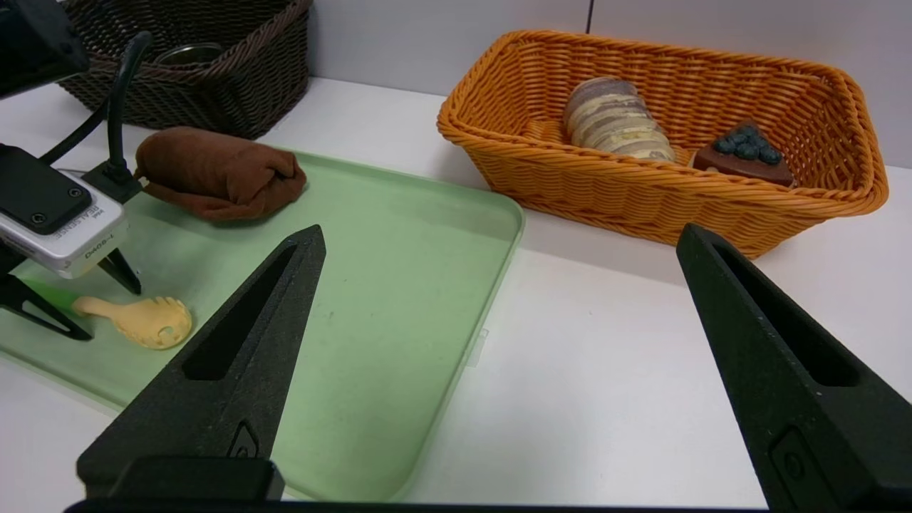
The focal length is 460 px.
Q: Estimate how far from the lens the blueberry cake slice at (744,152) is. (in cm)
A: 34.3cm
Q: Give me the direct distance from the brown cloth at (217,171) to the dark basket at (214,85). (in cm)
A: 10.4cm
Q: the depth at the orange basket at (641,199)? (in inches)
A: 13.1in
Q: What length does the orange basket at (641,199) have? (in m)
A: 0.295m
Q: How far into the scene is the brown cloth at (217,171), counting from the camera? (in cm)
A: 37.3cm
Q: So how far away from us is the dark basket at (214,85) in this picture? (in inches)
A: 16.6in
